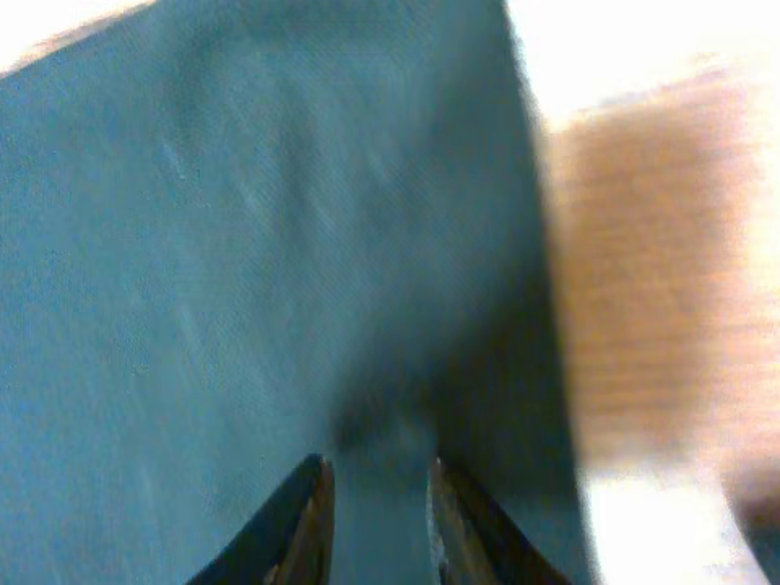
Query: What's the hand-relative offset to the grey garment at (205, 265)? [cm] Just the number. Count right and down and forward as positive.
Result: -3.6, -3.1, +2.8
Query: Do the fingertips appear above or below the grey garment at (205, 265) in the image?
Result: below
